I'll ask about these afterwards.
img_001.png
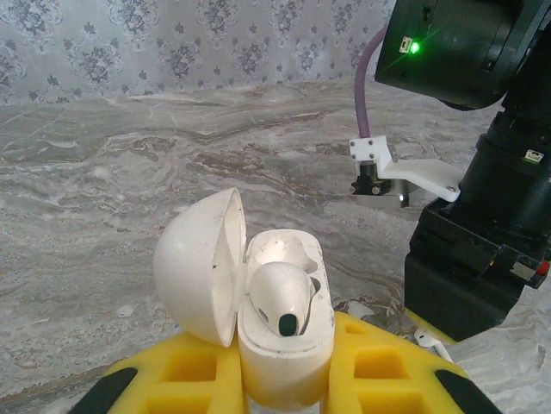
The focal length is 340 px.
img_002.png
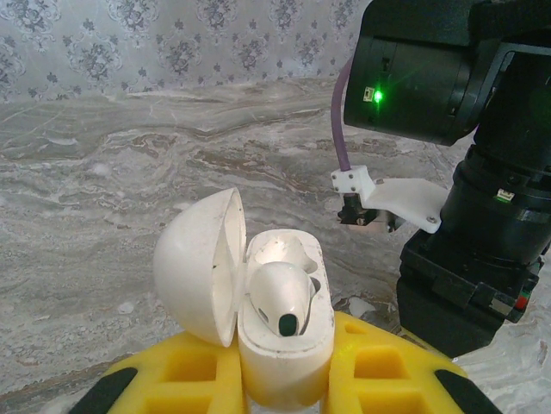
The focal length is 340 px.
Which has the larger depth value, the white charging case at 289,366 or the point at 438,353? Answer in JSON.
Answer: {"value": "point at 438,353"}
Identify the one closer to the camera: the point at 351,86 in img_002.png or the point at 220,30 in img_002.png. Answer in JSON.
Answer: {"value": "point at 351,86 in img_002.png"}
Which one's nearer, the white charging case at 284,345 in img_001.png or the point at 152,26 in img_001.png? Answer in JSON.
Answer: {"value": "white charging case at 284,345 in img_001.png"}
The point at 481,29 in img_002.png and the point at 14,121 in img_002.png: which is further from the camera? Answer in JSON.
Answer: {"value": "point at 14,121 in img_002.png"}
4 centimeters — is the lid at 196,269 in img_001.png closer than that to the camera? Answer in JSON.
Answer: {"value": false}
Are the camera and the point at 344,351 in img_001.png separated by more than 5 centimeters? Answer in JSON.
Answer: {"value": true}
